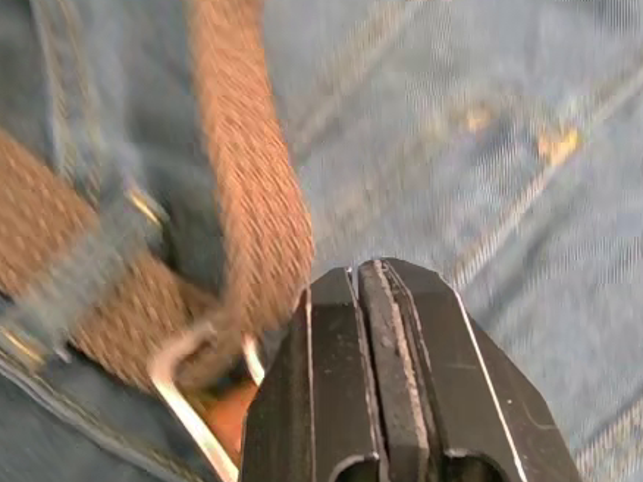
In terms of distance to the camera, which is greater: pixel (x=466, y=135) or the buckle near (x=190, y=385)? pixel (x=466, y=135)
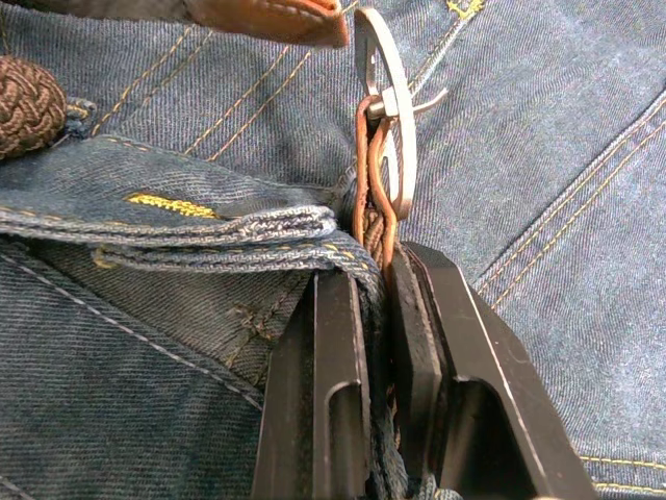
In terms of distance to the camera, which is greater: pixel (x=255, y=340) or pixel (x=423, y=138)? pixel (x=423, y=138)
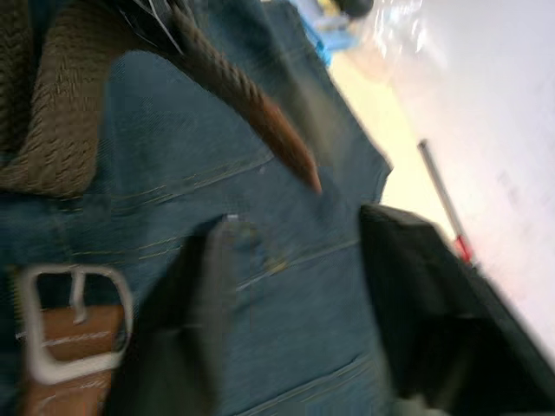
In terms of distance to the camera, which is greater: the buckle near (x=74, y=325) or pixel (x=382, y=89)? pixel (x=382, y=89)
